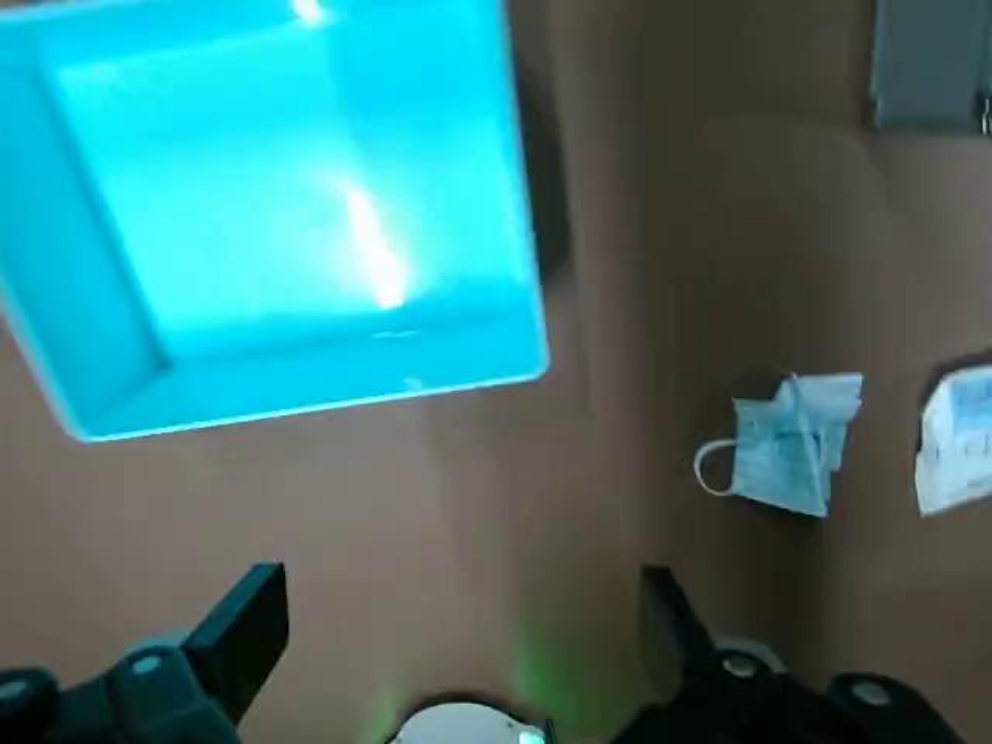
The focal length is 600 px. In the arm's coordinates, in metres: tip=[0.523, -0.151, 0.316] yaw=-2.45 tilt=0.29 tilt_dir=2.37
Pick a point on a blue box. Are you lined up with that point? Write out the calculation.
Blue box: at (267, 210)
Where the gripper would land: (480, 276)
Error right in the image ~ -0.150 m
Error up in the image ~ 0.051 m
Image right, in the arm's axes = (cos(yaw), sin(yaw)) = (cos(-2.45), sin(-2.45)) = (-0.770, -0.638)
Image up, in the arm's axes = (-sin(yaw), cos(yaw)) = (0.638, -0.770)
Move = error right * image right + error up * image up = -0.150 * (-0.770, -0.638) + 0.051 * (0.638, -0.770) = (0.148, 0.056) m
Target = tip + move = (0.523, -0.151) + (0.148, 0.056) = (0.671, -0.095) m
Length of the move = sqrt(0.148**2 + 0.056**2) = 0.158 m
Lined up (within 0.02 m)? 0.158 >= 0.02, so no
